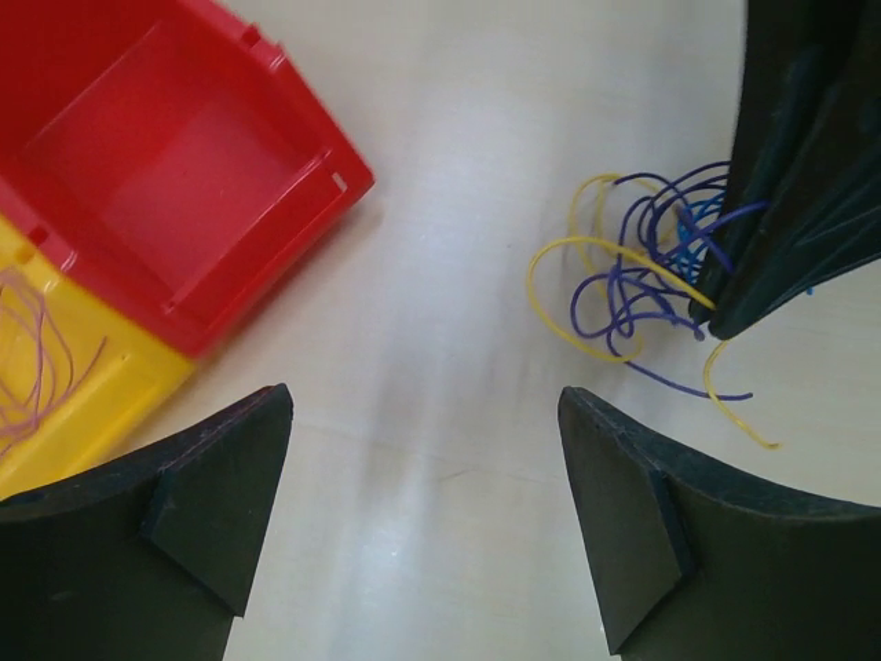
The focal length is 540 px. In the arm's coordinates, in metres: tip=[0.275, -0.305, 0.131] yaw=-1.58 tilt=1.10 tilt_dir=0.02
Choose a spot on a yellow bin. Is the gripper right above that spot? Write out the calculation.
Yellow bin: at (55, 379)
Spot straight below the gripper: (450, 421)
Error right in the picture ~ -0.198 m
Error up in the picture ~ 0.022 m
Picture right, in the arm's axes = (cos(yaw), sin(yaw)) = (cos(-1.58), sin(-1.58)) = (-0.009, -1.000)
Picture up, in the arm's axes = (-sin(yaw), cos(yaw)) = (1.000, -0.009)
Move = error right * picture right + error up * picture up = -0.198 * (-0.009, -1.000) + 0.022 * (1.000, -0.009) = (0.024, 0.198) m
New position = tip + move = (0.275, -0.305) + (0.024, 0.198) = (0.299, -0.107) m
Length of the move = sqrt(0.024**2 + 0.198**2) = 0.199 m
Lined up (within 0.02 m)? 0.199 >= 0.02, so no
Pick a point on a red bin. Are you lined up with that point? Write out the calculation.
Red bin: at (179, 165)
Spot straight below the gripper: (450, 421)
Error right in the picture ~ -0.142 m
Error up in the picture ~ 0.137 m
Picture right, in the arm's axes = (cos(yaw), sin(yaw)) = (cos(-1.58), sin(-1.58)) = (-0.009, -1.000)
Picture up, in the arm's axes = (-sin(yaw), cos(yaw)) = (1.000, -0.009)
Move = error right * picture right + error up * picture up = -0.142 * (-0.009, -1.000) + 0.137 * (1.000, -0.009) = (0.138, 0.141) m
New position = tip + move = (0.275, -0.305) + (0.138, 0.141) = (0.413, -0.164) m
Length of the move = sqrt(0.138**2 + 0.141**2) = 0.197 m
Lined up (within 0.02 m)? 0.197 >= 0.02, so no
